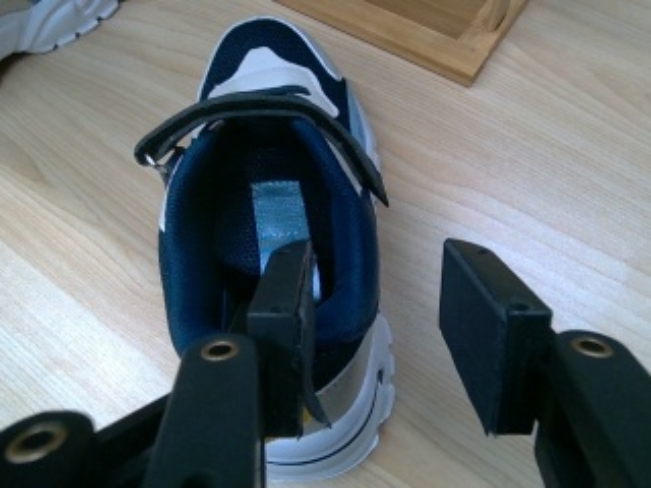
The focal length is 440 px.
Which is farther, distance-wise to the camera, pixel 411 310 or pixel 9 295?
pixel 9 295

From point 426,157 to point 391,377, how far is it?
120mm

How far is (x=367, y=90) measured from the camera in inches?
10.47

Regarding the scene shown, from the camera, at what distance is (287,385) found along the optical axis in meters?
0.075

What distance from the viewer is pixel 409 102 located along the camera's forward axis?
0.852 ft

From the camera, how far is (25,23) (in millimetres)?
301

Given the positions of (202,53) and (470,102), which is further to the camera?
(202,53)

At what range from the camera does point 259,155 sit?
0.189 meters

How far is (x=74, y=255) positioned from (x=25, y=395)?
0.238ft

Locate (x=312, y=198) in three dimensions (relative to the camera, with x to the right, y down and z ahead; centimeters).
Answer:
(-0.5, -1.8, 17.9)

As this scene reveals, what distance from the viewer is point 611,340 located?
6.9 cm

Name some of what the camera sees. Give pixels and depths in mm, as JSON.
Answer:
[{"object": "shoe", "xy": [267, 192], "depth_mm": 180}]

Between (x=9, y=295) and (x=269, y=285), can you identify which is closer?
(x=269, y=285)

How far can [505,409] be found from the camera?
7.4 centimetres

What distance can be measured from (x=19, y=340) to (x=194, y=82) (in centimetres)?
17.6

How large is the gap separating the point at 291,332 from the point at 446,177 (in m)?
0.186

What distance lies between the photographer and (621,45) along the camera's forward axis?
26.0 centimetres

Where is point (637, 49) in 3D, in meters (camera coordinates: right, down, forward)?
(0.188, -0.117, 0.258)
